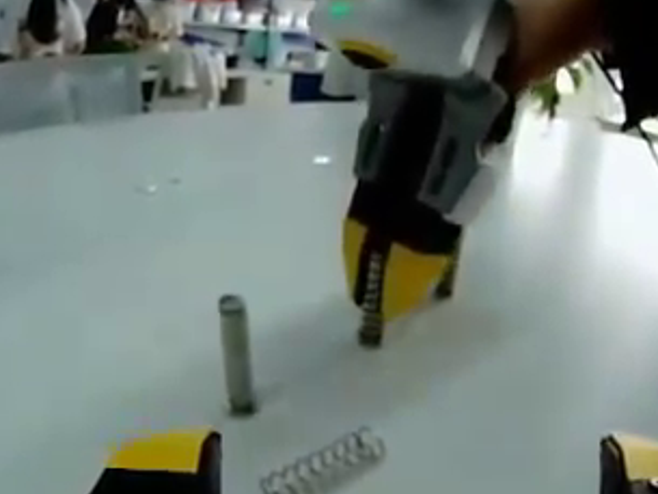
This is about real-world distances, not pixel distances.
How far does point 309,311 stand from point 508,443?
5.85 inches

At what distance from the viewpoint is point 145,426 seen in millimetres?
189

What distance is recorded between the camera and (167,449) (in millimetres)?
95

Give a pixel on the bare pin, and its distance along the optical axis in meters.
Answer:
[238,354], 0.189 meters

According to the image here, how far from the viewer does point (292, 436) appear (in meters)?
0.192

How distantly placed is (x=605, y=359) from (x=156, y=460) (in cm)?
25.8

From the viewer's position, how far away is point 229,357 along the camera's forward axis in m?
0.189

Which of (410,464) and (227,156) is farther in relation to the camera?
(227,156)

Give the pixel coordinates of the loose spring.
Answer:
(320, 469)

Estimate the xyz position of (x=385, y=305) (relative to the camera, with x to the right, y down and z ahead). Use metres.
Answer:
(0.029, 0.031, 0.240)

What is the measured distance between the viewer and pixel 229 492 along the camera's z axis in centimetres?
16.1

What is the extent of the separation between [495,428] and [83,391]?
20.4 centimetres

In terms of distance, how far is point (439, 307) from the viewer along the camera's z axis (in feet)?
0.990

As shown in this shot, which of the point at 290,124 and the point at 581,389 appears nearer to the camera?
the point at 581,389

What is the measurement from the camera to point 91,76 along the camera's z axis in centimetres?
99.2

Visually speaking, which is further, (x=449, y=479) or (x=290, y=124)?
(x=290, y=124)

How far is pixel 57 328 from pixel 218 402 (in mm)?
125

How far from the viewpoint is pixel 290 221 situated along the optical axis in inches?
17.15

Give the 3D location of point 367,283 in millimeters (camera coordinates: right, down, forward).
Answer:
(21, 20, 253)
